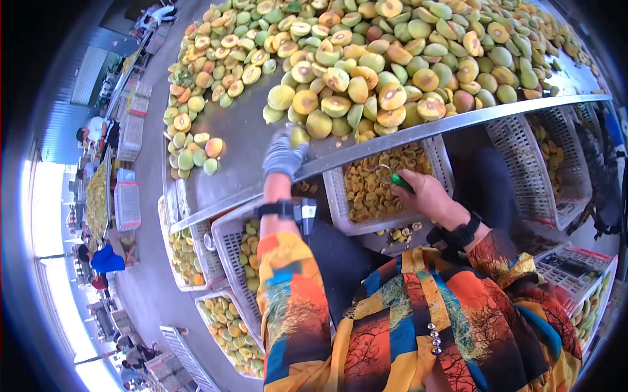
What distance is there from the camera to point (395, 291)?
0.298 meters

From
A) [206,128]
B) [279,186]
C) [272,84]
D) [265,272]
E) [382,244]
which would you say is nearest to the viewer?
[265,272]

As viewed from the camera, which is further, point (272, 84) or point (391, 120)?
point (272, 84)

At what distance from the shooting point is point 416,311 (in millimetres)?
216

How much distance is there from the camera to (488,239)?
0.821 feet

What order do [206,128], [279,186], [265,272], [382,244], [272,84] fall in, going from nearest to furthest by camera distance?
1. [265,272]
2. [279,186]
3. [272,84]
4. [206,128]
5. [382,244]

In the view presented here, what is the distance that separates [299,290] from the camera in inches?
10.98

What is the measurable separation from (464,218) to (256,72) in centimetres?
64.5

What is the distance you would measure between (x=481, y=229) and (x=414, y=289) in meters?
0.151

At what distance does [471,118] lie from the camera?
30.6 centimetres

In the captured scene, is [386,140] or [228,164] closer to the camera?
[386,140]

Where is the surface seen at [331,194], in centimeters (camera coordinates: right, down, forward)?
(-0.3, -2.2, 58.7)

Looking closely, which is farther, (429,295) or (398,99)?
(398,99)

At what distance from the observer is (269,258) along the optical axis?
300mm

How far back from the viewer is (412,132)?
34.4 cm

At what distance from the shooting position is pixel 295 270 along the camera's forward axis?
1.017ft

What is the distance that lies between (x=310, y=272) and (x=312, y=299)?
5.9cm

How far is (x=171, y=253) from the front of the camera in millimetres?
842

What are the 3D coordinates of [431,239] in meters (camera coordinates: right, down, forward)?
(0.185, 0.070, 0.342)

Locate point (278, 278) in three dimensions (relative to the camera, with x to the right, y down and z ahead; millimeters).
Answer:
(-84, 119, 288)

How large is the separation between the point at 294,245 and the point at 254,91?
1.664 feet

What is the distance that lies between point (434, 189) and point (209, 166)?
0.610 metres

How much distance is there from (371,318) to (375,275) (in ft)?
0.490
